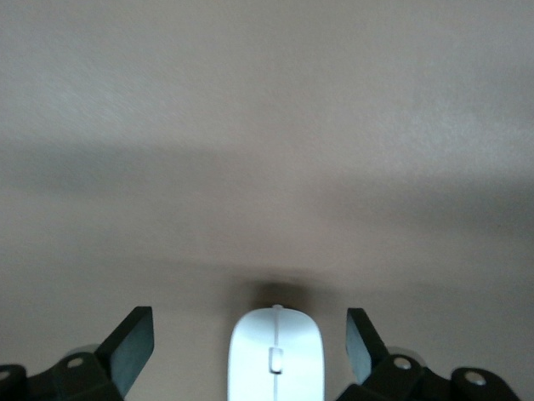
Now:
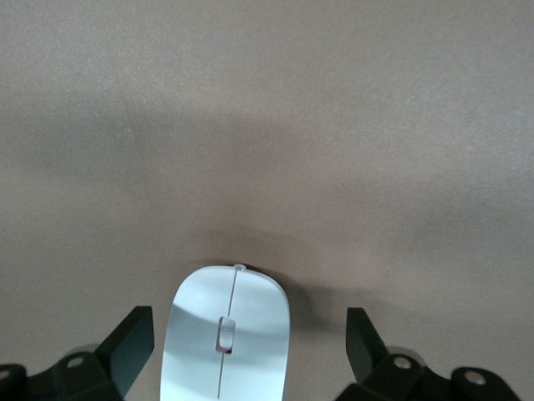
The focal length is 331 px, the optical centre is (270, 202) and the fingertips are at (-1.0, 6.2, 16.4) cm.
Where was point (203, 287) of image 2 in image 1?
[253, 326]
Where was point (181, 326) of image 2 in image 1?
[240, 358]
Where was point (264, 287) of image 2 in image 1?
[299, 320]
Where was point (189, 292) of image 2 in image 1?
[242, 331]
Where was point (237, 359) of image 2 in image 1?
[286, 378]
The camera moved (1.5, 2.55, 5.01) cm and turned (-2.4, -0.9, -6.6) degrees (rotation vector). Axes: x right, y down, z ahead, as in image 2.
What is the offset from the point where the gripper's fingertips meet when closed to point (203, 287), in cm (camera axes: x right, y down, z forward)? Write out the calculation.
Same point in image 1: (253, 326)
Lens distortion: small
Without the rotation = (253, 326) rotated by (2.4, 0.9, 6.6) degrees = (245, 308)
Disparity in x = 245 - 203 = 42 px
Pixels from centre = 245 - 270 = -25 px
Depth = (focal length * move right - pixels from centre * move ahead) / disparity = (331 * 1.5 - (-25) * 5.01) / 42 = (496.5 - (-125.25)) / 42 = 621.75 / 42 = 14.8 cm
Right of the camera = (x - centre x) * depth / focal length = (203 - 270) * 14.8 / 331 = -3.0 cm
Down from the camera = (y - centre y) * depth / focal length = (287 - 202) * 14.8 / 331 = 3.8 cm
Offset = (right, down, depth) - fingertips = (-3.0, 3.8, 14.8) - (-1.0, 6.2, 16.4) = (-2.0, -2.4, -1.6) cm
Between the fingers? no
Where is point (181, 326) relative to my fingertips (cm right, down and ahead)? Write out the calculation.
Same point in image 1: (240, 358)
Lens distortion: small
Without the rotation = (240, 358) rotated by (2.4, 0.9, 6.6) degrees = (229, 337)
Disparity in x = 229 - 181 = 48 px
Pixels from centre = 229 - 270 = -41 px
Depth = (focal length * move right - pixels from centre * move ahead) / disparity = (331 * 1.5 - (-41) * 5.01) / 48 = (496.5 - (-205.41)) / 48 = 701.91 / 48 = 14.6 cm
Right of the camera = (x - centre x) * depth / focal length = (181 - 270) * 14.6 / 331 = -3.9 cm
Down from the camera = (y - centre y) * depth / focal length = (326 - 202) * 14.6 / 331 = 5.5 cm
Offset = (right, down, depth) - fingertips = (-3.9, 5.5, 14.6) - (-1.0, 6.2, 16.4) = (-2.9, -0.7, -1.8) cm
Between the fingers? maybe
